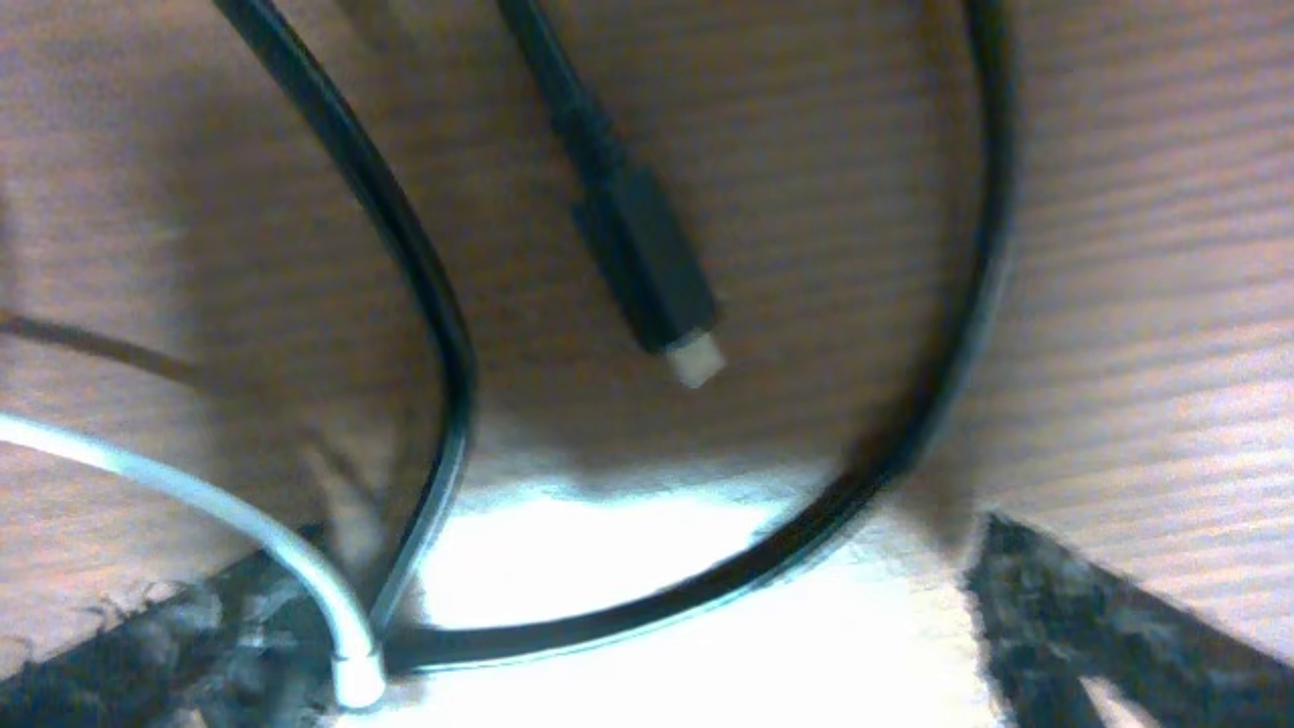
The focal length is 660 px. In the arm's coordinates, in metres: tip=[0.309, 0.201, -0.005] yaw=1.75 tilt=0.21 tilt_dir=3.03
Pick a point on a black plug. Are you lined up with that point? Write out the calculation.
Black plug: pixel (627, 219)
Going straight down, the gripper lands at: (637, 574)
Error right in the image ≈ -0.003 m
Error up in the image ≈ 0.053 m
Image right, in the arm's axes = (cos(yaw), sin(yaw)) = (cos(1.75), sin(1.75)) = (-0.178, 0.984)
Image up, in the arm's axes = (-sin(yaw), cos(yaw)) = (-0.984, -0.178)
Move = error right × image right + error up × image up = -0.003 × (-0.178, 0.984) + 0.053 × (-0.984, -0.178) = (-0.052, -0.012) m
New position = tip + move = (0.309, 0.201) + (-0.052, -0.012) = (0.257, 0.189) m
Length of the move = √((-0.052)² + (-0.012)²) = 0.053 m
Lined up (within 0.02 m)? 0.053 ≥ 0.02, so no
